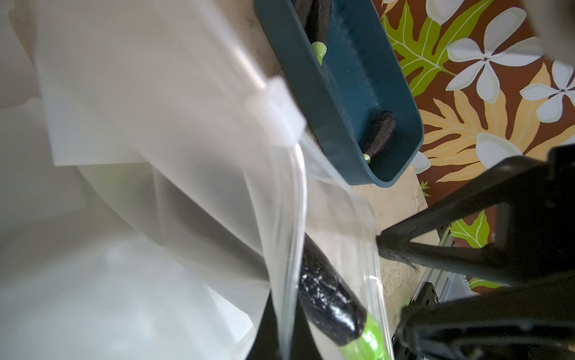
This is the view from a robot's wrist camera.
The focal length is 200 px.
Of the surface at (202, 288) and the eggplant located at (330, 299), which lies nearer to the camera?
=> the eggplant located at (330, 299)
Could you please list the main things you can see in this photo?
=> I can see a translucent zip bag, dark eggplant-like items with green ends, a blue tray, a floral-patterned cloth and black gripper fingers.
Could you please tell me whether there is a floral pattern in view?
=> Yes, there is a floral pattern in the upper right of the photo.
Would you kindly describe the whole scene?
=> A cloudy, see-through bag with a zip slider fills much of the view, and a dark, shiny item with a bright green end is seen by its opening. Behind it, a blue tray holds more dark items on a beige surface, next to a brown fabric printed with white flowers and leaves. Black gripper parts reach in from the right.
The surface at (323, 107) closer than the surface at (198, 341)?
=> no
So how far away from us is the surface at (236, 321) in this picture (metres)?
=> about 0.205 metres
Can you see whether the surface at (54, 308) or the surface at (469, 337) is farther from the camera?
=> the surface at (54, 308)
